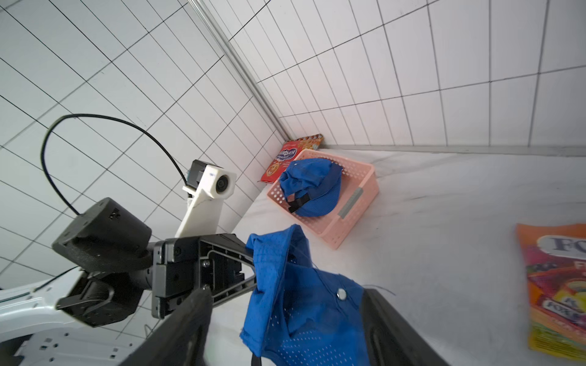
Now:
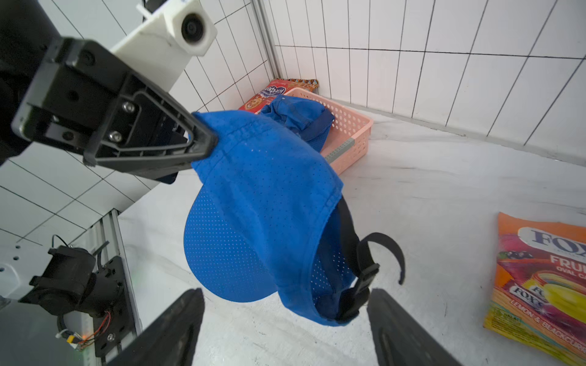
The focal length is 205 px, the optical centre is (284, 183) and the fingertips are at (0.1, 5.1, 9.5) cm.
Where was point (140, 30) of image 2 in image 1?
[192, 206]
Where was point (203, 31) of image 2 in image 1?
[228, 182]
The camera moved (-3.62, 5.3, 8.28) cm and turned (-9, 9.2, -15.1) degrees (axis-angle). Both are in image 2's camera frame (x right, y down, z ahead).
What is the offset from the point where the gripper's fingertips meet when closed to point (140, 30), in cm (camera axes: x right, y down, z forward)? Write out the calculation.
Match in image 1: (192, 206)
Lens distortion: small, but non-square pixels can throw off triangulation
Depth ≈ 14.7 cm
Right of the camera ≈ -10.4 cm
Down from the camera ≈ -10.2 cm
Offset = (right, down, depth) − fingertips = (-10.4, -10.2, 14.7) − (0.1, 5.1, 9.5) = (-10.5, -15.3, 5.2) cm
Between the fingers? no
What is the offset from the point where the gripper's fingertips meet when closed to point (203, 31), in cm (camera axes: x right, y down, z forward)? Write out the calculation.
Match in image 1: (228, 182)
Lens distortion: small, but non-square pixels can throw off triangulation
Depth ≈ 16.5 cm
Right of the camera ≈ -6.5 cm
Down from the camera ≈ -11.4 cm
Offset = (right, down, depth) − fingertips = (-6.5, -11.4, 16.5) − (0.1, 5.1, 9.5) = (-6.6, -16.5, 7.0) cm
Between the fingers? no
